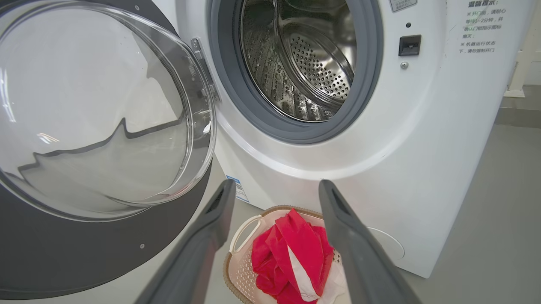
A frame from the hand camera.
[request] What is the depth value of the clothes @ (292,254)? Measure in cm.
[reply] around 41.0 centimetres
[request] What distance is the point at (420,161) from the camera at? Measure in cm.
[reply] around 29.1 centimetres
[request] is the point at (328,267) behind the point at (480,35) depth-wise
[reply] yes
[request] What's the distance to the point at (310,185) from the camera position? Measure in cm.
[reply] around 46.5 centimetres
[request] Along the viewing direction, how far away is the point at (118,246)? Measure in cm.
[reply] around 28.8 centimetres
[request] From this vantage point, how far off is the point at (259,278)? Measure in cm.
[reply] around 45.1 centimetres
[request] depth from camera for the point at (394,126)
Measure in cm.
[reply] around 29.8 centimetres
